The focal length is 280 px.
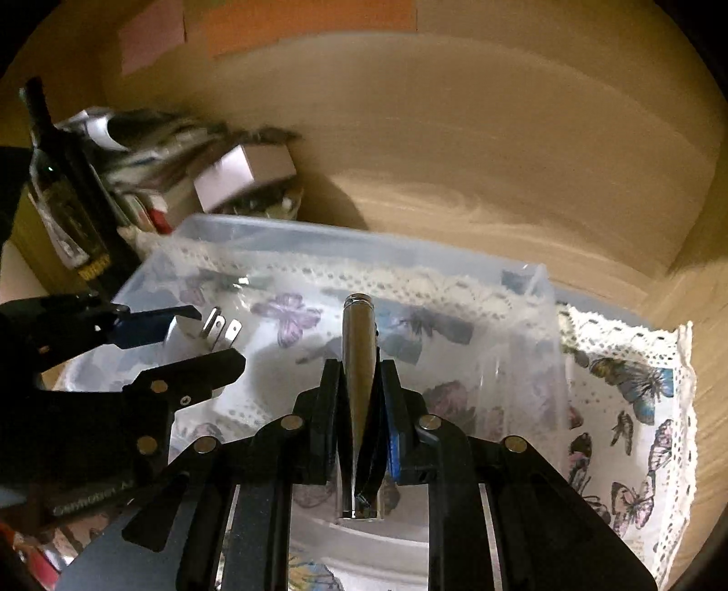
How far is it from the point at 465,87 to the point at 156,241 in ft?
1.03

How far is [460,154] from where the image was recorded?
19.9cm

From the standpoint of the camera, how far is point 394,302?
218mm

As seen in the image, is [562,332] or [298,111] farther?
[298,111]

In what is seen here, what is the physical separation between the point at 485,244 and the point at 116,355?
1.216 ft

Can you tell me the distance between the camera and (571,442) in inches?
5.19

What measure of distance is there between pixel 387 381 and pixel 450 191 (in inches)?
7.73

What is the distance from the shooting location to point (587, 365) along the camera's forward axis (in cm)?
16.5

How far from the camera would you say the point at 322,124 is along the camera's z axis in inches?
8.52

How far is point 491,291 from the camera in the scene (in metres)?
0.17

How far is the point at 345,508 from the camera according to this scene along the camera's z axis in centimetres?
7.4

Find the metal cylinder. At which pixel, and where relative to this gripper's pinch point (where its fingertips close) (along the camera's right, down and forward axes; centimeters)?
(359, 363), offset (0.0, -1.2, -1.9)

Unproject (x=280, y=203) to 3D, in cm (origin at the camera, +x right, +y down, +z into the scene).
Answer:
(-6.7, -8.7, 23.4)

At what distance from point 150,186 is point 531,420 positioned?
35.1 cm

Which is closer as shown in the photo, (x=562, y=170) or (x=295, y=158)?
(x=562, y=170)

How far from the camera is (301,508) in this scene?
0.12 metres

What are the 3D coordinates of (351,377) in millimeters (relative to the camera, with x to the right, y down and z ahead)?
(-2, 29, 106)

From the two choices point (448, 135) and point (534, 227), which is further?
point (534, 227)
